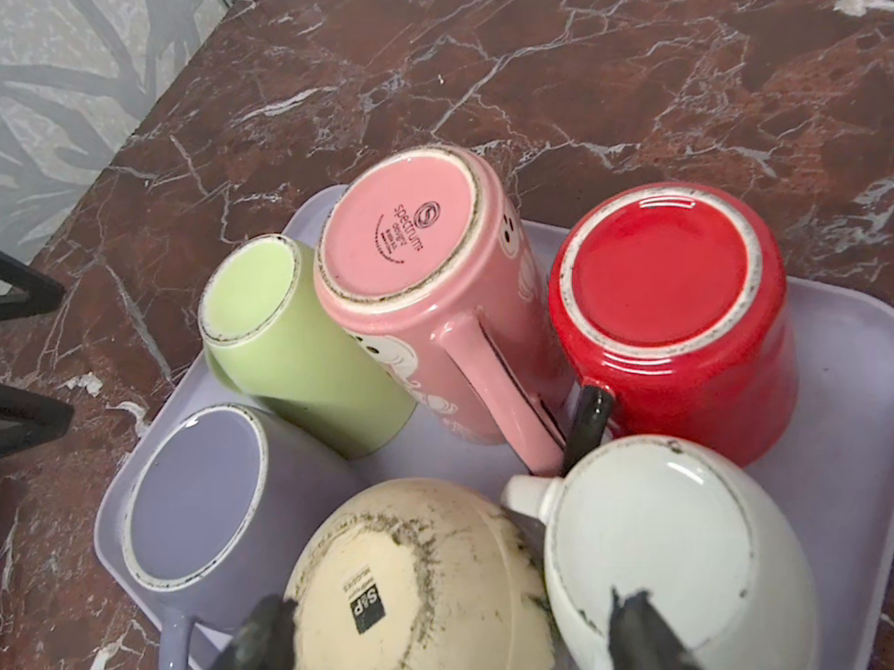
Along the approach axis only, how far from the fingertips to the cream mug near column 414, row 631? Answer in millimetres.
60
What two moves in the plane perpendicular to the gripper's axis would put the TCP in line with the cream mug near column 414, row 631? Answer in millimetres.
left: 7; down: 88
